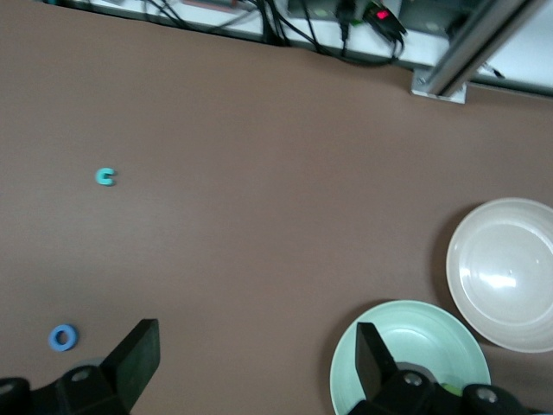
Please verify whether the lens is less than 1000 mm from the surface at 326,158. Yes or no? yes
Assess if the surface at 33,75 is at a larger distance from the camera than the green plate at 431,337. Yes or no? yes
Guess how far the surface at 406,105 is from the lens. ~490 mm
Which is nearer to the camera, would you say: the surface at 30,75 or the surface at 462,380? the surface at 462,380
